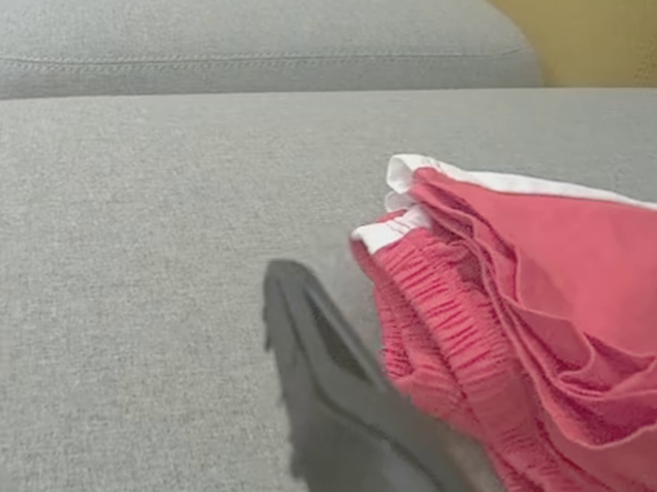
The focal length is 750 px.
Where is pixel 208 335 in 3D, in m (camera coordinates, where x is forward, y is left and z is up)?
(0.289, 0.045, -0.035)

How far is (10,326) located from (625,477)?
20.2 centimetres

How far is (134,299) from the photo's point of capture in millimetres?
297

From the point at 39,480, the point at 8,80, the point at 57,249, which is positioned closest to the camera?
the point at 39,480

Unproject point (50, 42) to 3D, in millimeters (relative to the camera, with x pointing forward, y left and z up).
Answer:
(589, 227, 171)

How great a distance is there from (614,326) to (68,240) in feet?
0.680

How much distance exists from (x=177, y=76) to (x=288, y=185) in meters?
0.280

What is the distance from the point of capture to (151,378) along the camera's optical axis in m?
0.266

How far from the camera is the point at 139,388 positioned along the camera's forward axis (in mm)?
262

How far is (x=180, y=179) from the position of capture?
0.376 m

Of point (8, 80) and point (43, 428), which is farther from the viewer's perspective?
point (8, 80)

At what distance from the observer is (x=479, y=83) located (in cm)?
74.9

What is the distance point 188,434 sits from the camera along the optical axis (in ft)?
0.826

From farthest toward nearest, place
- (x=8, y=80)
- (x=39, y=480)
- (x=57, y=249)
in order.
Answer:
(x=8, y=80) → (x=57, y=249) → (x=39, y=480)

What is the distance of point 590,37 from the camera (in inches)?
31.20

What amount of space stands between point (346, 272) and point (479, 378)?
0.094 meters

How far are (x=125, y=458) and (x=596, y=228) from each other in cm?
19.8

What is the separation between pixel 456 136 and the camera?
1.542ft

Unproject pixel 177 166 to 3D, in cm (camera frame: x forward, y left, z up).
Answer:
(38.7, 7.7, 4.1)

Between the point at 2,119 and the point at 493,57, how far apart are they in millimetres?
485

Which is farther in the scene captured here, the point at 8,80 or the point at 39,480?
the point at 8,80

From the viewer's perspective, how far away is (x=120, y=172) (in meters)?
0.372
